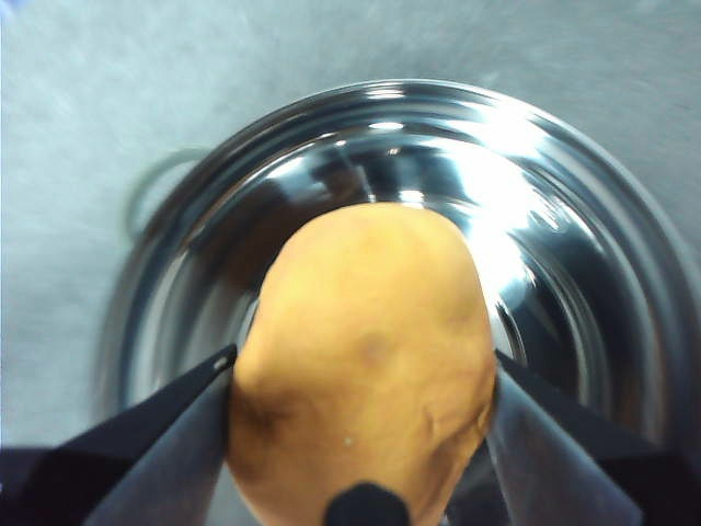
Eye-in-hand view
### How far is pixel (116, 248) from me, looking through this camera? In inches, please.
Approx. 15.9 in.

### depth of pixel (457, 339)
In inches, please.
Approx. 4.2 in.

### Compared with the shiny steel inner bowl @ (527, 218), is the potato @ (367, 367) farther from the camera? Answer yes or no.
No.

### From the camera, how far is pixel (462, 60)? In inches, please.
Approx. 15.7 in.

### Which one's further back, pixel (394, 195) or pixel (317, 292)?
Pixel (394, 195).

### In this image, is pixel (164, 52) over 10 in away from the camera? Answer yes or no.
Yes.

